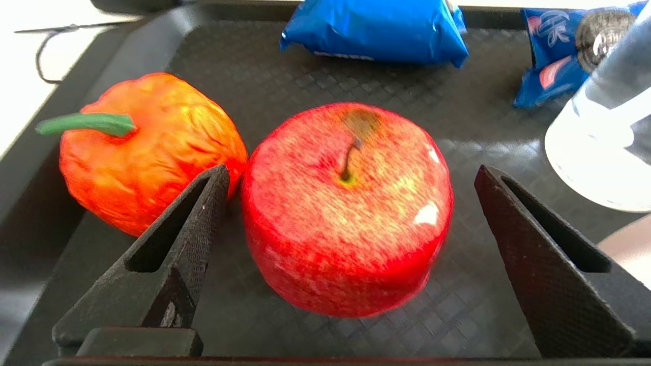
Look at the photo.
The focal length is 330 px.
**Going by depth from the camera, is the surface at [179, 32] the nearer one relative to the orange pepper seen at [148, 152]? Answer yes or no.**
no

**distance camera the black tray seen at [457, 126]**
203 millimetres

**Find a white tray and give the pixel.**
I'd need a view that shows the white tray, and this one doesn't.

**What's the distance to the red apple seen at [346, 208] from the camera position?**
101 millimetres

